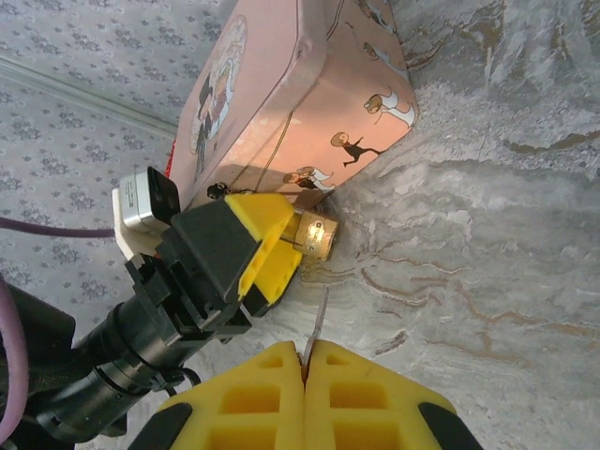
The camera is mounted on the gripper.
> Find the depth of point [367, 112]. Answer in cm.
20.5 centimetres
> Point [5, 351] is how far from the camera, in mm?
187 millimetres
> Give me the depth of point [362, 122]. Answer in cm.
21.0 centimetres
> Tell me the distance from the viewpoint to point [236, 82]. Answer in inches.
9.7 inches
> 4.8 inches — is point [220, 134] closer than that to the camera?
No
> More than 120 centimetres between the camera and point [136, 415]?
No
